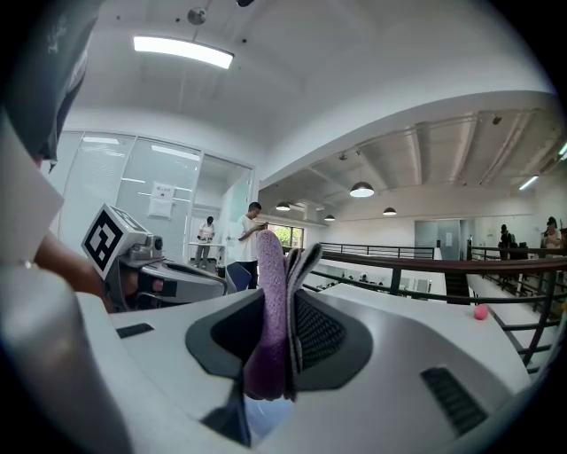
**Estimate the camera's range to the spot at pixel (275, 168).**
Around 215.6 cm.

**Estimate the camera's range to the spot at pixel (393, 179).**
Around 421.6 cm.

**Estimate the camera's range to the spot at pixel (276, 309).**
Around 9.1 cm.

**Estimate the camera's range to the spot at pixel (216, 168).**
Around 231.3 cm.

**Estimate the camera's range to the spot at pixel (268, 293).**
Around 9.5 cm.

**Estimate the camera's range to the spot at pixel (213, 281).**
Around 14.9 cm.

